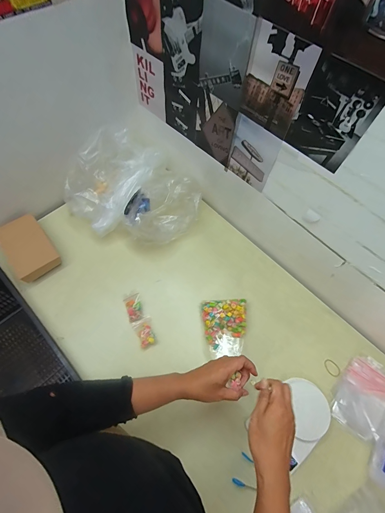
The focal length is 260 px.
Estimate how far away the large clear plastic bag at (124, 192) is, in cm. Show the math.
Opposite edges: (78, 154), (180, 236)
True size ≈ 38.3 cm
Size in pixels = √((180 - 78)² + (236 - 154)²) = 131 px
Depth = focal length · true size / size in pixels = 260 · 38.3 / 131 = 76.0 cm
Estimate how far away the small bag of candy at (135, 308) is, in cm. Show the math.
Opposite edges: (130, 294), (138, 321)
True size ≈ 7.4 cm
Size in pixels = √((138 - 130)² + (321 - 294)²) = 28 px
Depth = focal length · true size / size in pixels = 260 · 7.4 / 28 = 68.7 cm
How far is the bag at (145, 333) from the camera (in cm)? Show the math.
Opposite edges: (139, 319), (151, 346)
True size ≈ 7.5 cm
Size in pixels = √((151 - 139)² + (346 - 319)²) = 30 px
Depth = focal length · true size / size in pixels = 260 · 7.5 / 30 = 65.0 cm
